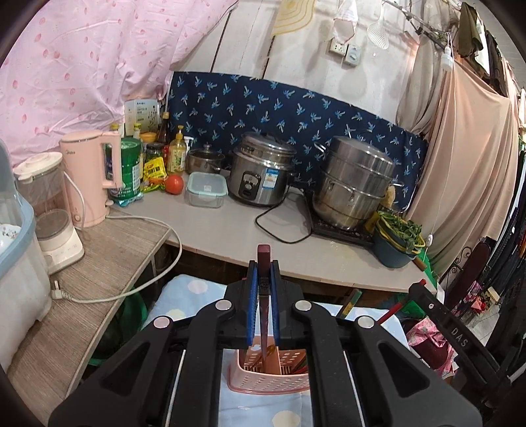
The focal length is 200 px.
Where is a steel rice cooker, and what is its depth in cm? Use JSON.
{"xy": [259, 173], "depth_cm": 72.3}
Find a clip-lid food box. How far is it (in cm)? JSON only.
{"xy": [205, 190], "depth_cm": 67.6}
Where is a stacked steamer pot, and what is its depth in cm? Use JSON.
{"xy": [353, 187], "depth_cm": 64.4}
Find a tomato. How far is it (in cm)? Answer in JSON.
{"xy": [174, 183], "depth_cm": 70.1}
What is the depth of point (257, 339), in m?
0.241
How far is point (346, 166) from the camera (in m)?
0.639
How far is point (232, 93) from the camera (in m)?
0.844
